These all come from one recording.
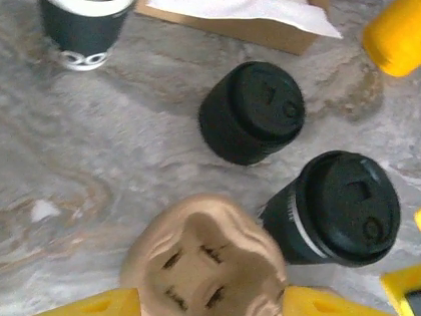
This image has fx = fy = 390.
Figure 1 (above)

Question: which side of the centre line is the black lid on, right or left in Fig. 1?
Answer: Right

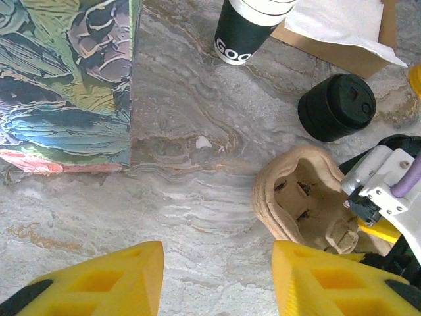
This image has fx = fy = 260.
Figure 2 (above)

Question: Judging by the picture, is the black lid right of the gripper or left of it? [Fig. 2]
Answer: Right

